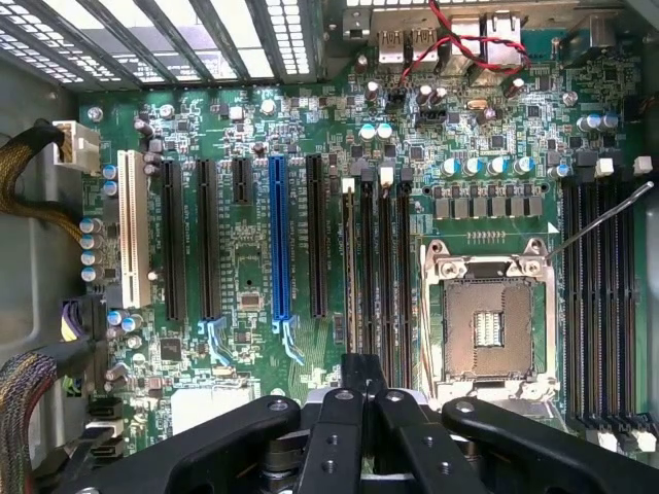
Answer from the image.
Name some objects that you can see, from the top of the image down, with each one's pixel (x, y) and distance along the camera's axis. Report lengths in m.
1. black braided cable bundle: [14, 155], 0.166 m
2. green motherboard: [292, 230], 0.232 m

